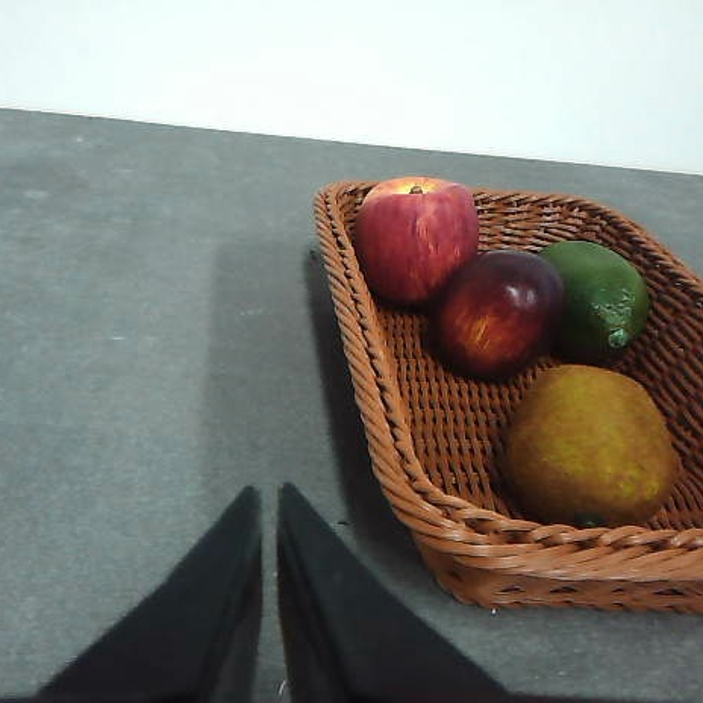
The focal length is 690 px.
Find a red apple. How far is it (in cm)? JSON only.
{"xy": [415, 235], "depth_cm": 36.7}
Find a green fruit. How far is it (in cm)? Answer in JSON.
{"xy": [597, 297], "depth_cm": 34.6}
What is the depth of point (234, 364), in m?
0.361
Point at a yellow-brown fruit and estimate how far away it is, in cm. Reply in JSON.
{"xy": [588, 446], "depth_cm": 25.0}
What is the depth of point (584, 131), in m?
0.721
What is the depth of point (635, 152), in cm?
73.6
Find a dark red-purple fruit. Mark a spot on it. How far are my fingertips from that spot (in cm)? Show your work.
Where the fingertips would meet: pixel (276, 505), depth ≈ 12.3 cm
Dark red-purple fruit: pixel (496, 309), depth ≈ 32.4 cm
Ahead = object depth - fingertip depth = 32.4 - 12.3 = 20.1 cm
Right of the fingertips ≈ 10.5 cm
Down from the fingertips ≈ -4.4 cm
Total distance = sqrt(ahead^2 + right^2 + down^2) = sqrt(20.1^2 + 10.5^2 + (-4.4)^2) = 23.1 cm
